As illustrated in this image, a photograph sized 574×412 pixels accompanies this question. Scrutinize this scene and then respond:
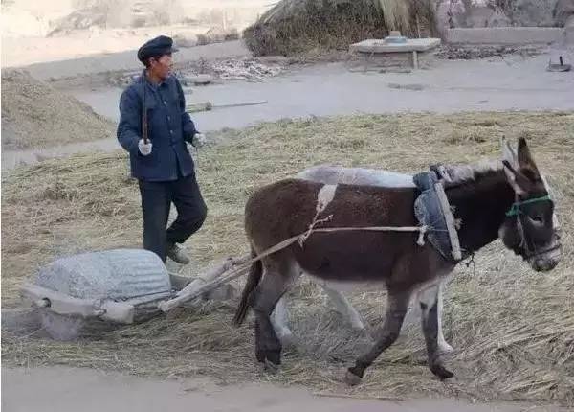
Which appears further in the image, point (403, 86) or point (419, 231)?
point (403, 86)

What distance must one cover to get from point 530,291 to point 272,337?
1806mm

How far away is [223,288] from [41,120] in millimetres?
7440

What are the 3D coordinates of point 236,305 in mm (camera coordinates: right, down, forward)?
(-317, 624, 6160)

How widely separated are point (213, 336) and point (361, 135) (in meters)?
6.13

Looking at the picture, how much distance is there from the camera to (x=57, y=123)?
42.2ft

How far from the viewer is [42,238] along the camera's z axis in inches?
326

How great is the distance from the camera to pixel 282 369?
17.3 ft

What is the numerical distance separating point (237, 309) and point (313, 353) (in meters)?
0.49

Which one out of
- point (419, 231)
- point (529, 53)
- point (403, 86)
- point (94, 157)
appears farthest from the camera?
point (529, 53)

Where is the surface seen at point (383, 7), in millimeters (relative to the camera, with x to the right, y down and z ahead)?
(2153, -4446, 21891)

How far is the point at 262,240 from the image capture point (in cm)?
527

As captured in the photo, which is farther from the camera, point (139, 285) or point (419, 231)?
point (139, 285)

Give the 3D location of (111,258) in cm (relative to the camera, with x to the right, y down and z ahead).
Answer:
(-106, 31, 590)

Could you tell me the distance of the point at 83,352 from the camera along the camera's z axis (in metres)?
5.55

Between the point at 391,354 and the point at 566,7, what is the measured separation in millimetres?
18863

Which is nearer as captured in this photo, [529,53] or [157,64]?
[157,64]

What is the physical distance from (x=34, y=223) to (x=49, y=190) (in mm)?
1016

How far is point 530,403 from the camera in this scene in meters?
4.75

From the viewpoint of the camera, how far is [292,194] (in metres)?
5.22

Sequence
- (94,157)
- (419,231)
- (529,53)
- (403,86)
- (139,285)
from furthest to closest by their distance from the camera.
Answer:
1. (529,53)
2. (403,86)
3. (94,157)
4. (139,285)
5. (419,231)

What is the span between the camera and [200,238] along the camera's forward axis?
8047mm

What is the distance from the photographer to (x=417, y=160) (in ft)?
33.0
